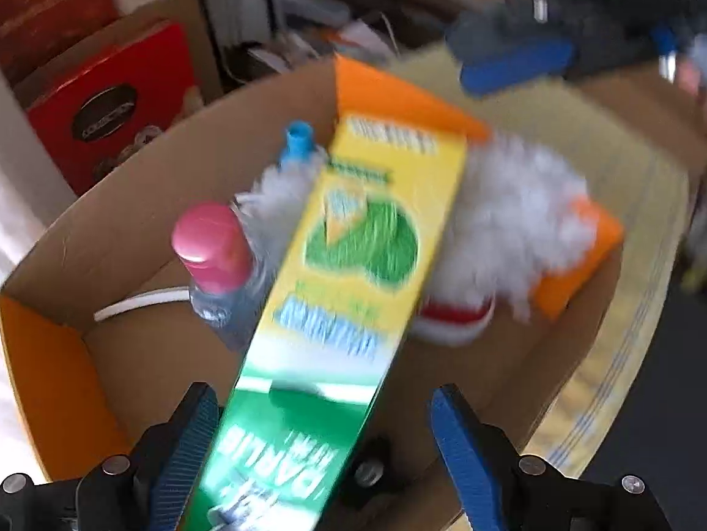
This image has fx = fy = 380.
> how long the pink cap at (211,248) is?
~39 mm
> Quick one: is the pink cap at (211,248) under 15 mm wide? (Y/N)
N
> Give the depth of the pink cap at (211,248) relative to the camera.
~140 mm
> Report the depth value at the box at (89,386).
~235 mm
